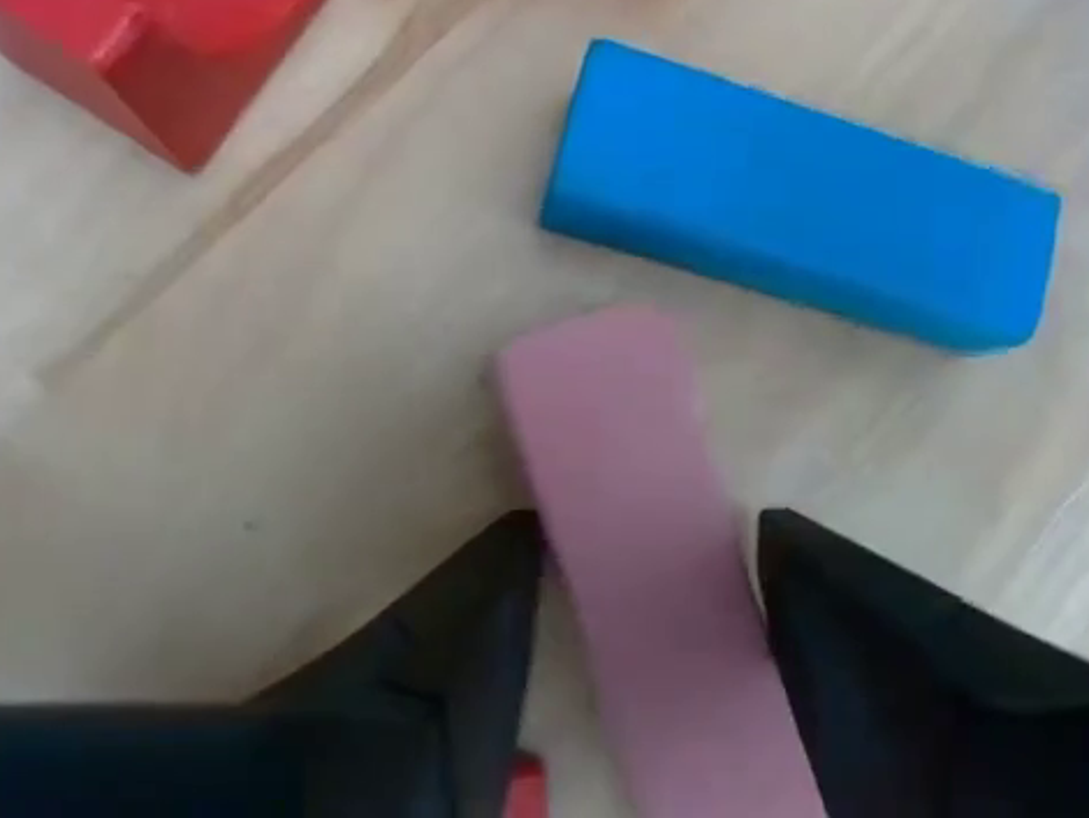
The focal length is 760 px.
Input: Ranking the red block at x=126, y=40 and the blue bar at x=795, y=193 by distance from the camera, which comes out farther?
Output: The blue bar is further away.
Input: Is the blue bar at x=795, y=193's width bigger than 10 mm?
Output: yes
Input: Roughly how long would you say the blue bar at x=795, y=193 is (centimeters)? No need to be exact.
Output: 7 cm or so.
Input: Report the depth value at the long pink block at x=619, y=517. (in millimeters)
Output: The camera is 98 mm from the long pink block at x=619, y=517.
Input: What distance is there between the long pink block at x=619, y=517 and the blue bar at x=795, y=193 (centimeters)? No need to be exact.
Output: I get 5 cm.
